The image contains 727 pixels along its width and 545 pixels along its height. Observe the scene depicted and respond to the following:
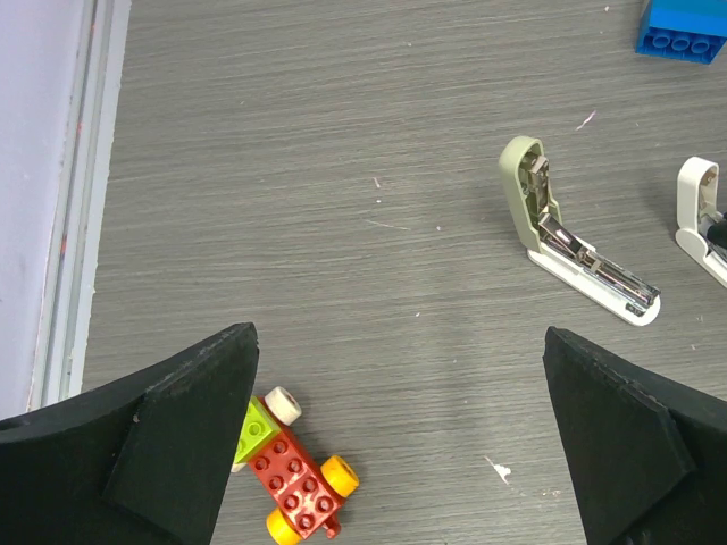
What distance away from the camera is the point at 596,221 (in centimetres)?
37.2

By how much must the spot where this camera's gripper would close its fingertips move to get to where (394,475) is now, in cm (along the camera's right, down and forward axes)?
(1.2, 12.5, 19.7)

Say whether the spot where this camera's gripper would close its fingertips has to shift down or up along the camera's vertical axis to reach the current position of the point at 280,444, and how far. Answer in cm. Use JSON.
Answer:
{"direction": "down", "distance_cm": 9.6}

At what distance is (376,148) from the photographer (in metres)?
0.424

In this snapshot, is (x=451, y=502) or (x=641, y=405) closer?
(x=641, y=405)

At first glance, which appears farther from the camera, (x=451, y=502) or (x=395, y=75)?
(x=395, y=75)

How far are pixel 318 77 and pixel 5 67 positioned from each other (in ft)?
0.924

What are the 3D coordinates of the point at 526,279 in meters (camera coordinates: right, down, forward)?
(0.126, 0.006, 0.369)

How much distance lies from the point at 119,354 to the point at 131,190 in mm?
146

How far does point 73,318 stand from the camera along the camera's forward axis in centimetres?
43.8

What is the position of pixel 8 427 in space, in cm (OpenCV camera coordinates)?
(-5.3, 2.3, 7.7)

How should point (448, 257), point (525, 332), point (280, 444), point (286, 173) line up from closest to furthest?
point (280, 444) → point (525, 332) → point (448, 257) → point (286, 173)

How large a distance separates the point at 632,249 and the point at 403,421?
0.219m

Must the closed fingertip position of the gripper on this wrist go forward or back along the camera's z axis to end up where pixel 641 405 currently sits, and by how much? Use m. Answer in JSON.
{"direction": "back", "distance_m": 0.066}

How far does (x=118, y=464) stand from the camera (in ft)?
0.268

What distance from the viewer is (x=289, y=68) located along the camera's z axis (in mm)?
463

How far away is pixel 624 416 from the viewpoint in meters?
0.090

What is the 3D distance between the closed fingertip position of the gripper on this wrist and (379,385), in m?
0.227

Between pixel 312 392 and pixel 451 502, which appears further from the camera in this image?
pixel 312 392

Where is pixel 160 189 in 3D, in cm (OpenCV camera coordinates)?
(-17.7, -7.3, 44.7)

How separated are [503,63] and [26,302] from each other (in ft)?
1.569

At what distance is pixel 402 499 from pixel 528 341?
144mm

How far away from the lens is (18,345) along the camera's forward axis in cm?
45.5

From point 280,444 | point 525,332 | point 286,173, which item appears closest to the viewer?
point 280,444

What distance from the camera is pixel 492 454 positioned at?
338mm

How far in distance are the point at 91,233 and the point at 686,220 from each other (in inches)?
19.11

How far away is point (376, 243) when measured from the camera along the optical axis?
0.399m
